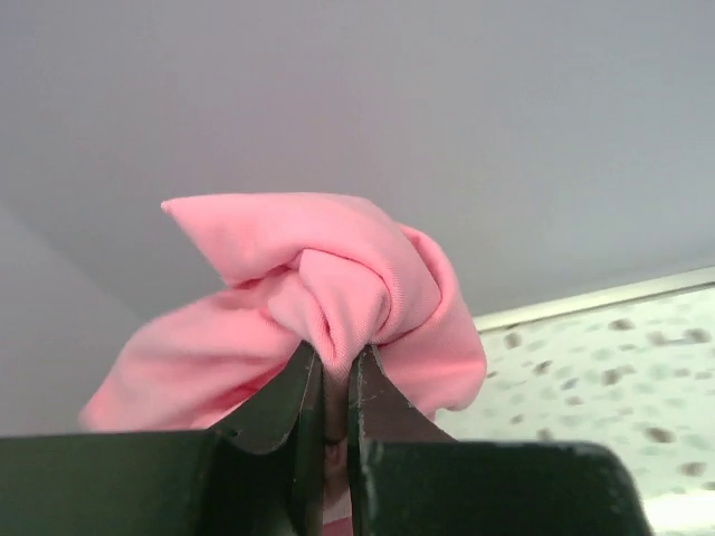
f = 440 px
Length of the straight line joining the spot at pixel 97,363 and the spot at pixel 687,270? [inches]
Somewhere around 27.0 in.
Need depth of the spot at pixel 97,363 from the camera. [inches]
16.9 in.
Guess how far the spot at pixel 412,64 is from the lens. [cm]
Around 28.2 cm.
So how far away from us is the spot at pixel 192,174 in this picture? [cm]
About 33.9 cm.
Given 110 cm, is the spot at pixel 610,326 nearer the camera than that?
yes
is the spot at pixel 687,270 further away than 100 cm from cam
no
